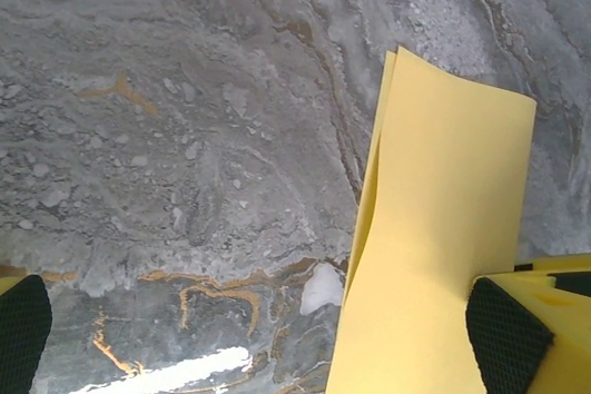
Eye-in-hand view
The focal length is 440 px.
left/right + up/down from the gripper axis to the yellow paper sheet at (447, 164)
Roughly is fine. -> You'd move 8 centimetres to the right and 2 centimetres down.
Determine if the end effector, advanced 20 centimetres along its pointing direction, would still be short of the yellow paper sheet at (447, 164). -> No
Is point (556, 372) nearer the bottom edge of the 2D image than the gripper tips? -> Yes.
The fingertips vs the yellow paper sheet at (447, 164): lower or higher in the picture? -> The fingertips are lower in the picture.
